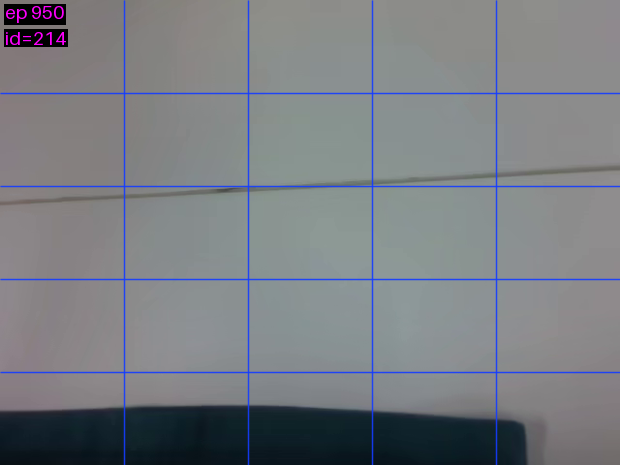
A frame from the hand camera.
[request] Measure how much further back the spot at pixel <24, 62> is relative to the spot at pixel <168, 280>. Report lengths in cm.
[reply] ~13.9cm
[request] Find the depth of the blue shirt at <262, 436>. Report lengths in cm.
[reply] ~28.1cm
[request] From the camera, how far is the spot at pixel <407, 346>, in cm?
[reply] ~28.8cm
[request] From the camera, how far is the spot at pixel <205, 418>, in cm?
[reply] ~29.2cm
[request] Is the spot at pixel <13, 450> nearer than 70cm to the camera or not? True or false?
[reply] true
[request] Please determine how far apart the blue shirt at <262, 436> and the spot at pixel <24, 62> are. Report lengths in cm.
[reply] ~37.1cm
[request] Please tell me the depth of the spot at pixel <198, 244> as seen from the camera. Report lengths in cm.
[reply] ~34.7cm
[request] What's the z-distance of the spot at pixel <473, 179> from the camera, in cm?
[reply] ~32.8cm
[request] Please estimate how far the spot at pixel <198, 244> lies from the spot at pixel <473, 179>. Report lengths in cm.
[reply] ~16.3cm
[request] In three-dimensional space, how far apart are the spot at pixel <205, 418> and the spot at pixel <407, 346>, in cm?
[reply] ~10.6cm
